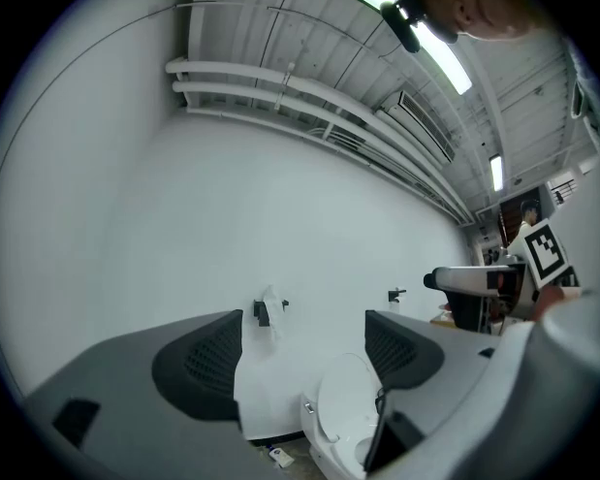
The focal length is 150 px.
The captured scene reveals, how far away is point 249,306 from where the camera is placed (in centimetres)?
75.5

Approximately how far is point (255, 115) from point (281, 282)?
1536 millimetres

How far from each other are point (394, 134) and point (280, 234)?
1.38 meters

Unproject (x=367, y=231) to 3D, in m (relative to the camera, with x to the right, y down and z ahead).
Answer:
(0.605, -0.079, 1.232)

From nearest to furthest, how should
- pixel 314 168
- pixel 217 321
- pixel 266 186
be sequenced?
pixel 217 321
pixel 266 186
pixel 314 168

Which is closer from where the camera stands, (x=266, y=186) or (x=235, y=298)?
(x=235, y=298)

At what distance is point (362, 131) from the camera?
107.6cm

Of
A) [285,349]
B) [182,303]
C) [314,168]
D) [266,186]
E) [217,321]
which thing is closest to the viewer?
[217,321]

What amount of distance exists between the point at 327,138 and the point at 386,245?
1192mm

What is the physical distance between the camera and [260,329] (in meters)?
0.74

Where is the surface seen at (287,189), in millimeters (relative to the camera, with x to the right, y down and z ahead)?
(-93, -370, 1039)

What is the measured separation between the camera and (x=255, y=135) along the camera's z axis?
3.507ft

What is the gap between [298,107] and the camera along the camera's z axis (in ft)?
3.03

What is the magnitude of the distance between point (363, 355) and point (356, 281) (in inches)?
23.77

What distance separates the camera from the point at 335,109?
0.99 metres

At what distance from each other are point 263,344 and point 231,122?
170.0 cm

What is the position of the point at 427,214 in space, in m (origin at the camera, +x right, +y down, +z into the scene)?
(2.050, -0.414, 1.880)

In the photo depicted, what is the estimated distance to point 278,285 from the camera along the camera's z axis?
0.85m

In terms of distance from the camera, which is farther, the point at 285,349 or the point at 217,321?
the point at 285,349

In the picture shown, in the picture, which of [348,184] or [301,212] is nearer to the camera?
[301,212]

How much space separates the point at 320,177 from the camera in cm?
118.5

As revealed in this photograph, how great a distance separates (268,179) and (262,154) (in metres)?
0.25

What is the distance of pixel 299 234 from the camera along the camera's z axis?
980 mm
